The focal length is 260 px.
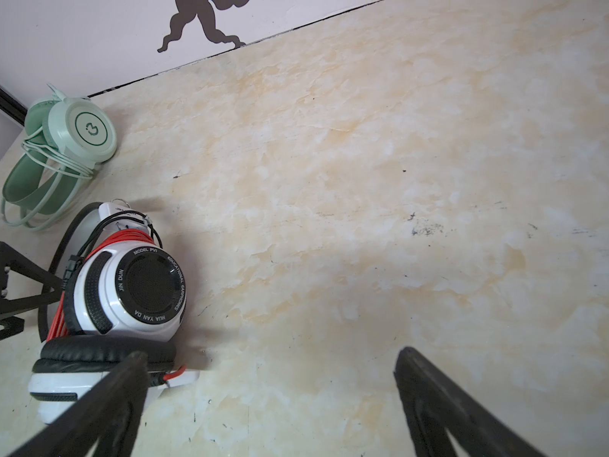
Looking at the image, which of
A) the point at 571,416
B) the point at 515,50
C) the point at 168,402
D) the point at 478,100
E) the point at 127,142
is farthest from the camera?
the point at 127,142

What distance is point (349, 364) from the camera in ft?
0.714

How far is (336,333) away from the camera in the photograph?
9.01 inches

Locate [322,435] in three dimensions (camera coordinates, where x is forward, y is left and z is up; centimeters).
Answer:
(20.1, -1.1, -14.4)

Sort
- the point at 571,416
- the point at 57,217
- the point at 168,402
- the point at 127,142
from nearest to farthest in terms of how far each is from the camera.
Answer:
the point at 571,416 < the point at 168,402 < the point at 57,217 < the point at 127,142

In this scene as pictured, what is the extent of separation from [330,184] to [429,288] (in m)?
0.137

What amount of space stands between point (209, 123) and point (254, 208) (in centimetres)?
18.9

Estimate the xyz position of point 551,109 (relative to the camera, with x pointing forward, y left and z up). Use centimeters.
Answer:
(28.5, -24.2, 11.2)

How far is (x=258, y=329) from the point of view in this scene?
24.2 centimetres

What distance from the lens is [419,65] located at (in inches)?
13.83

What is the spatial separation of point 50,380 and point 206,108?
390 mm

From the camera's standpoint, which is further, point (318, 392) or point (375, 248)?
point (375, 248)

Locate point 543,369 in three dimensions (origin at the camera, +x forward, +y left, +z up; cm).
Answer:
(19.9, -15.8, -8.8)

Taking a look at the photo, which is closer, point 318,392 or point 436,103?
point 318,392

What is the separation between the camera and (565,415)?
188 millimetres

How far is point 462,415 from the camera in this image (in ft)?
0.235

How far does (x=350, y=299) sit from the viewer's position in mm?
239

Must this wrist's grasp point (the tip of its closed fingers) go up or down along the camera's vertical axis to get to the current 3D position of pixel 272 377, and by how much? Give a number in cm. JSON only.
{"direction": "down", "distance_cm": 7.3}

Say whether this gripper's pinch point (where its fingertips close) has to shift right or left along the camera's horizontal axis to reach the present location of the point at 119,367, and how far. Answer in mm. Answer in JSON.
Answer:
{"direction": "left", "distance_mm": 46}

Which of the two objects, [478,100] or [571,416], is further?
[478,100]

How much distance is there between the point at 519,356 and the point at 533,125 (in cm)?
20.9

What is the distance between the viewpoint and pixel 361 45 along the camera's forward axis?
39.8 cm

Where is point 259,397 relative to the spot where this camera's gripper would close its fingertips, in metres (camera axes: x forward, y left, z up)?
(0.123, 0.025, -0.086)

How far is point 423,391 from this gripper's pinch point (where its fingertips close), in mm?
51

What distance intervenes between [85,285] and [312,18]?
1.838ft

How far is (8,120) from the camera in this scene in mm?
569

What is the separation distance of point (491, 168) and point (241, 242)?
25.9 cm
